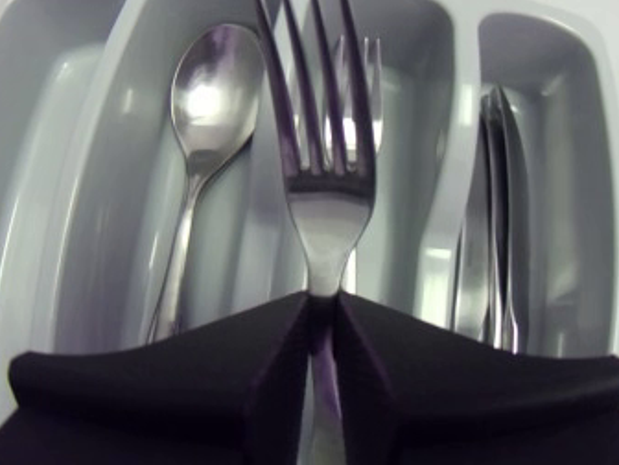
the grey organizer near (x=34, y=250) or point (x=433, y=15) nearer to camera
Point (x=433, y=15).

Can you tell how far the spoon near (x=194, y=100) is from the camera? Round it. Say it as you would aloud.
Seventeen centimetres.

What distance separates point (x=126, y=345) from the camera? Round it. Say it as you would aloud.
Sixteen centimetres.

